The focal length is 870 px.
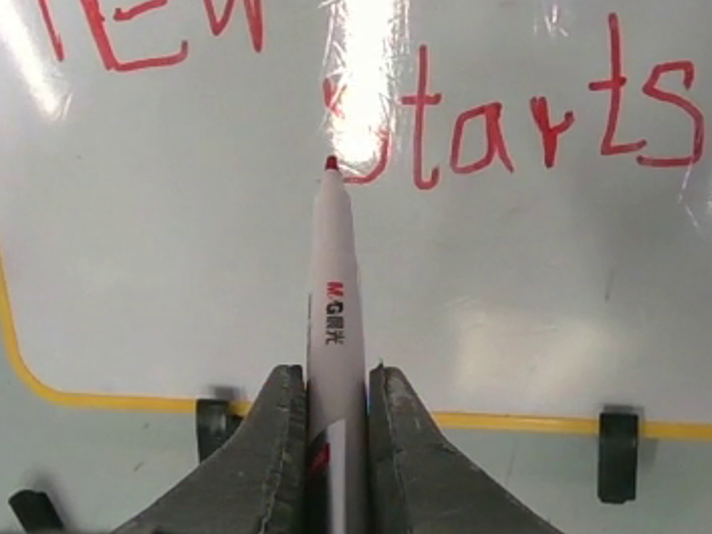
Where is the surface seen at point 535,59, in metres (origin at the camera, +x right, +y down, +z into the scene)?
(0.057, -0.066, 0.280)

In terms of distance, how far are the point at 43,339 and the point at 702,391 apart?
25.8 cm

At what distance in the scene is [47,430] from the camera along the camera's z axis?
386 millimetres

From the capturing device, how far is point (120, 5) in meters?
0.311

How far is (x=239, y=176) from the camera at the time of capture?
0.318 m

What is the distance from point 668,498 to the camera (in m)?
0.315

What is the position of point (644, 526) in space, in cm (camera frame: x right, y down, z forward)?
(10.4, 9.4, 31.2)

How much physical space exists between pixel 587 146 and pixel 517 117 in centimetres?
2.5

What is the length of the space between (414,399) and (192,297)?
0.226m

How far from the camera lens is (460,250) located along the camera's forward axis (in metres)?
0.305

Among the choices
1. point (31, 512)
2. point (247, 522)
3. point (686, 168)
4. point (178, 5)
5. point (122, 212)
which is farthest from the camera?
point (31, 512)

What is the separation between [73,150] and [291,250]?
0.306 feet

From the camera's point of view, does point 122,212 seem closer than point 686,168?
No

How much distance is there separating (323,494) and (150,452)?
272mm

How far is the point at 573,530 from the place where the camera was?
316mm

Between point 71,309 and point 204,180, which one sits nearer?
point 204,180

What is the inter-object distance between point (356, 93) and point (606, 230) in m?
0.096

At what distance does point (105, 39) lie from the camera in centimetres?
31.6

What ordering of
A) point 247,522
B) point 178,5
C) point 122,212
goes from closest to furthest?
point 247,522 → point 178,5 → point 122,212

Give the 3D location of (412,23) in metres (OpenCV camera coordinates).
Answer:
(0.018, -0.080, 0.287)

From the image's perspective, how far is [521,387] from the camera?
314 mm

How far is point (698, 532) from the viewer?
30.7cm
